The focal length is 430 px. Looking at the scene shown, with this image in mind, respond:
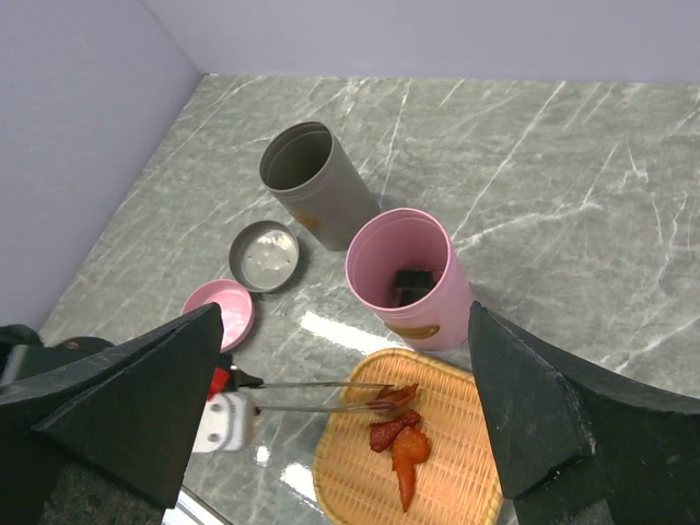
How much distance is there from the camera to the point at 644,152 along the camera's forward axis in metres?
0.518

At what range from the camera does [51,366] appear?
259 mm

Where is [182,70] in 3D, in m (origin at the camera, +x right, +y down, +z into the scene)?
(-0.405, -0.436, 0.980)

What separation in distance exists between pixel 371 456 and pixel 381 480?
0.087 ft

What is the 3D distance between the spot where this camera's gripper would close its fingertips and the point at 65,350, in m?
0.219

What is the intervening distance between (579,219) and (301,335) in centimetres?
38.3

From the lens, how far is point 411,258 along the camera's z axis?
1.658 feet

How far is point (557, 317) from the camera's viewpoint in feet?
1.558

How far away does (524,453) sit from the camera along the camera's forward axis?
98mm

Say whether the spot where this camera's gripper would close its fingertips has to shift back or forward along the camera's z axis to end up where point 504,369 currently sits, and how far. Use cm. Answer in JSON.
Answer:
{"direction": "back", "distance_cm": 3.8}

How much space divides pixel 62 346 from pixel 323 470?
12.36 inches

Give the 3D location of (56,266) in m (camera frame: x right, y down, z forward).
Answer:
(-0.601, 0.012, 0.846)

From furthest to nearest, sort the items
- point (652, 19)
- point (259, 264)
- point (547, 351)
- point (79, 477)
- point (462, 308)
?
1. point (259, 264)
2. point (652, 19)
3. point (462, 308)
4. point (547, 351)
5. point (79, 477)

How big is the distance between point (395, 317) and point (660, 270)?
297 millimetres

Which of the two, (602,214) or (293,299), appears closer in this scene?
(602,214)

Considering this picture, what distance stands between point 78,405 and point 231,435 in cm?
25.0

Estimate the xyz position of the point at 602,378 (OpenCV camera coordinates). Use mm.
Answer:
(47, 23, 83)

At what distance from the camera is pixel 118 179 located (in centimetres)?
91.2

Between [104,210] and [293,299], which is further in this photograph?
[104,210]

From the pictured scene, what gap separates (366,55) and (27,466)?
0.774 meters

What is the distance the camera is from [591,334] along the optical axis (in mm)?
455

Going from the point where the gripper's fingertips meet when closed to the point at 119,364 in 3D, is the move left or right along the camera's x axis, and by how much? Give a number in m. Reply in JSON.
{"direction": "left", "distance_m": 0.045}

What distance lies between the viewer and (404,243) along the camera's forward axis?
0.477 m

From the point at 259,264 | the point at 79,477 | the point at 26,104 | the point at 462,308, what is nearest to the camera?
the point at 79,477

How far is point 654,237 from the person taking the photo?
0.472 meters

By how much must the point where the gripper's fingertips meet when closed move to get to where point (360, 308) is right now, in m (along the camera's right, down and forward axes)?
(0.008, 0.046, 0.424)

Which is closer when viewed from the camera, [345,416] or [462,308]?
[462,308]
